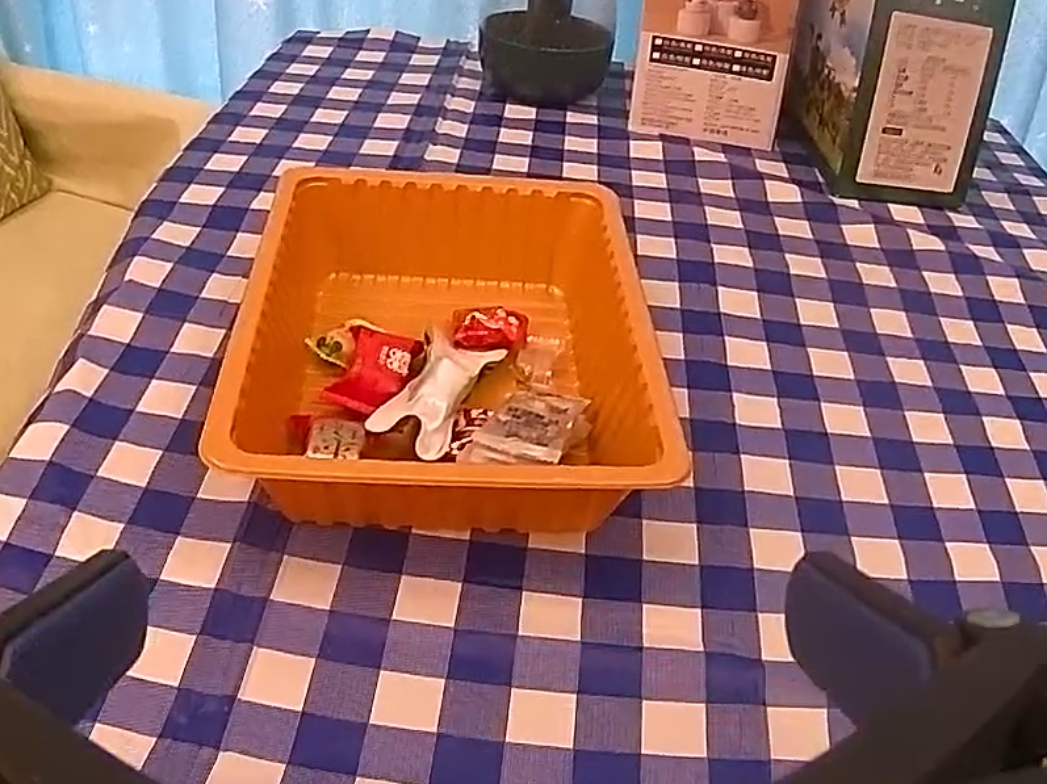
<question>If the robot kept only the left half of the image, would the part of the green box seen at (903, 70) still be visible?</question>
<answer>No.</answer>
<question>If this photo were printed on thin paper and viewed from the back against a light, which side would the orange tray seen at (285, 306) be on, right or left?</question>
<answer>Right.</answer>
